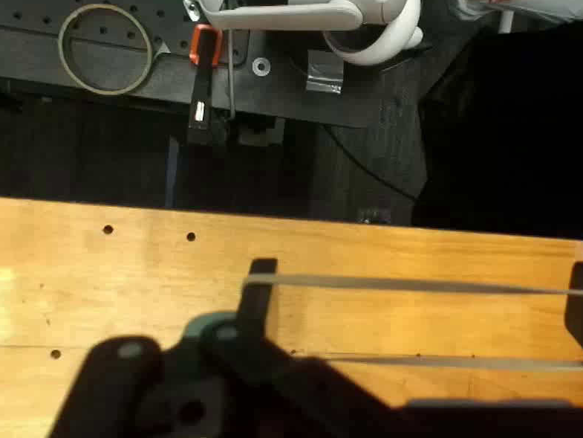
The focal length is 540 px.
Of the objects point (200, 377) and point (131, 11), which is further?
point (131, 11)

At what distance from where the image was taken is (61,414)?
9.5 centimetres

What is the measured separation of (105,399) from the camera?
0.097 metres

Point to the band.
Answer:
(438, 285)

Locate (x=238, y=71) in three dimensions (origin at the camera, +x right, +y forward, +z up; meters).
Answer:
(-0.055, 0.564, 0.153)

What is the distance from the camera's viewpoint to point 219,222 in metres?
0.566

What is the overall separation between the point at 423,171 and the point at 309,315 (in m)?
1.002

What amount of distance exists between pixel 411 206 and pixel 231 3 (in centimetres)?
106.6

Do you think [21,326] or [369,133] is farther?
[369,133]

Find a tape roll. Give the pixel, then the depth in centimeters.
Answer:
[64,55], 53.3 centimeters

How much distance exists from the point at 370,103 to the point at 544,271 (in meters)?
0.285

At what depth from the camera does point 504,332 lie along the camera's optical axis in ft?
2.048

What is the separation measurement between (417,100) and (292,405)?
1.472m

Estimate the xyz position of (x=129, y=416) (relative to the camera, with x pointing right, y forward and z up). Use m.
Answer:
(-0.027, 0.093, -0.033)

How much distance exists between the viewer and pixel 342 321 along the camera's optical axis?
595 mm

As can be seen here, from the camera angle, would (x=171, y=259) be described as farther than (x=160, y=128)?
No

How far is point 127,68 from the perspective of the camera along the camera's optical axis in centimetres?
54.5

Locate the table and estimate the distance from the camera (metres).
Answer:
(67,268), 0.550 metres

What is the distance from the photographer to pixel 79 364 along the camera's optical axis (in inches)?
22.08

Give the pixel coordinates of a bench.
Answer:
(290,91)

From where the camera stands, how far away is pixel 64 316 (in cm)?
55.4
